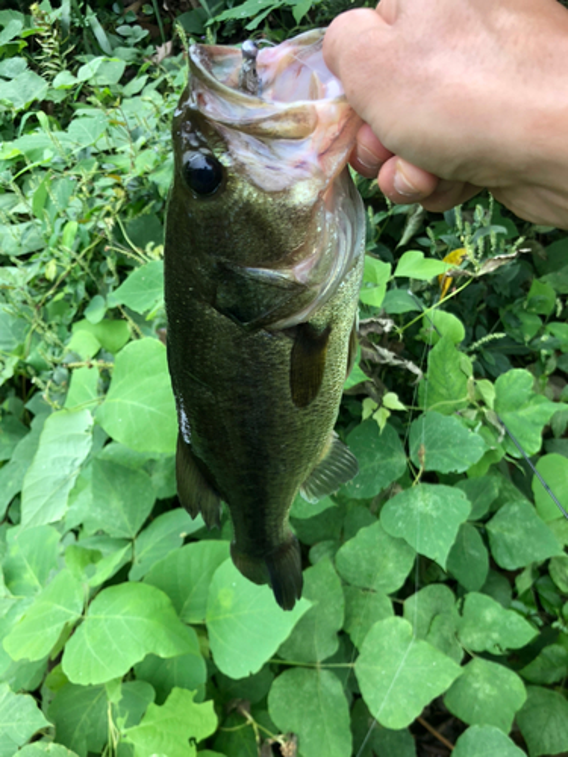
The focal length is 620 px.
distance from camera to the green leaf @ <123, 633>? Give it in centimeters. Looks like 47.6 centimeters.
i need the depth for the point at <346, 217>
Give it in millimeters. Around 378 millimeters.
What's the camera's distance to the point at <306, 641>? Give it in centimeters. Around 57.1 centimeters.
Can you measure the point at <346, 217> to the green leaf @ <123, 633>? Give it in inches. Estimated: 13.7 inches.
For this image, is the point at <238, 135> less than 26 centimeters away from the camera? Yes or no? No.
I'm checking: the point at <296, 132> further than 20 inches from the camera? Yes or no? No.
